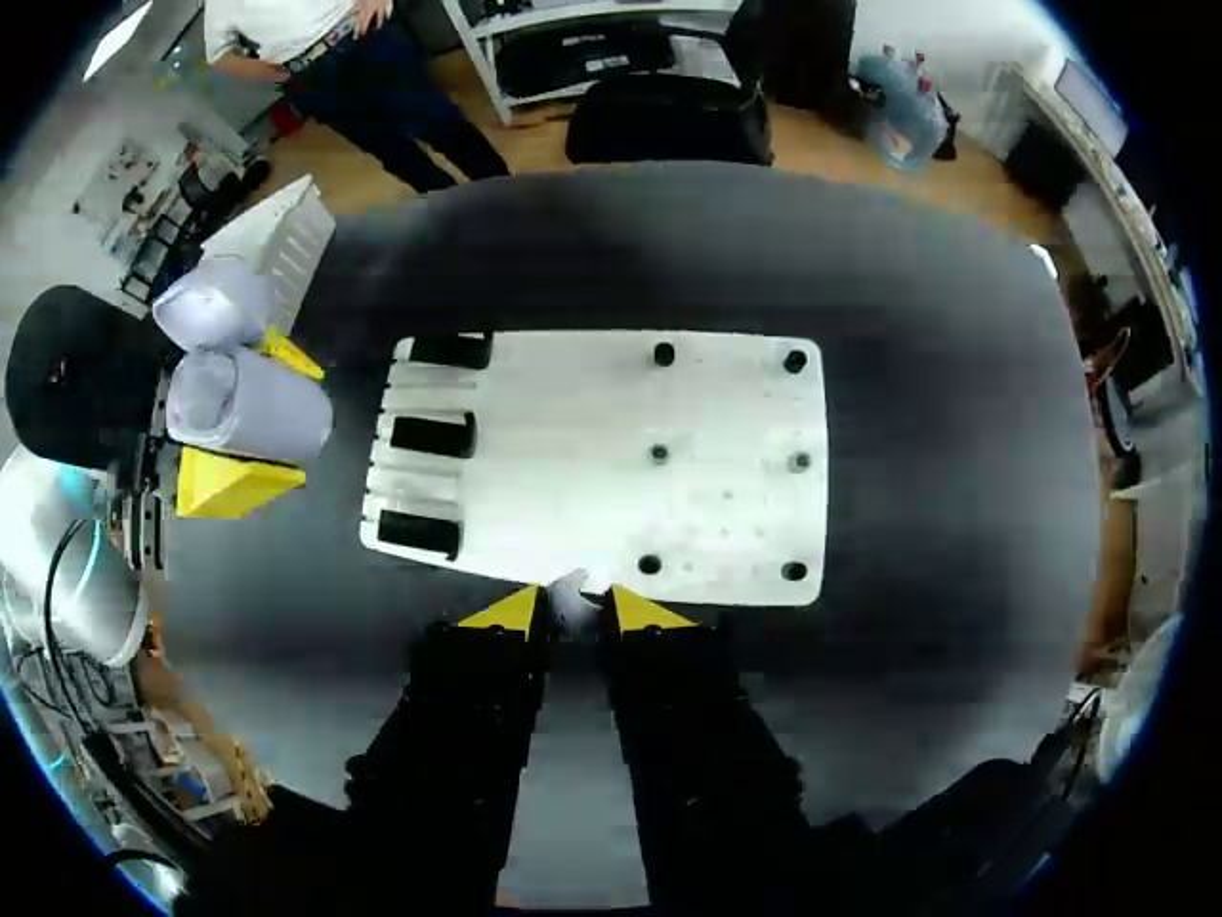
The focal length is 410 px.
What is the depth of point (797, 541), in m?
0.20
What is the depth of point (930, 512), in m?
0.19
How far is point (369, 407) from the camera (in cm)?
28.2
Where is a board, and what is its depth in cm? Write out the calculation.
Pixel: (573, 459)
Edges: (591, 575), (603, 331)
Size in pixels = √((603 - 591)² + (575 - 331)²) = 244 px
Physical size ≈ 14.7 cm
Distance = focal length × physical size / size in pixels = 410 × 14.7 / 244 = 24.7 cm
